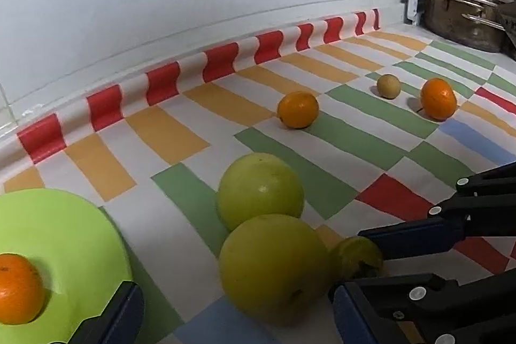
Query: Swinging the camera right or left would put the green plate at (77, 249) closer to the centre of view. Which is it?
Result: left
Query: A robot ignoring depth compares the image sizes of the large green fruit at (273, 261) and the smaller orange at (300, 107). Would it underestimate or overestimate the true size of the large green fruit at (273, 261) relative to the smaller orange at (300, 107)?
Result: overestimate
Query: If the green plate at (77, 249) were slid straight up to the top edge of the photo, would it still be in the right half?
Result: no
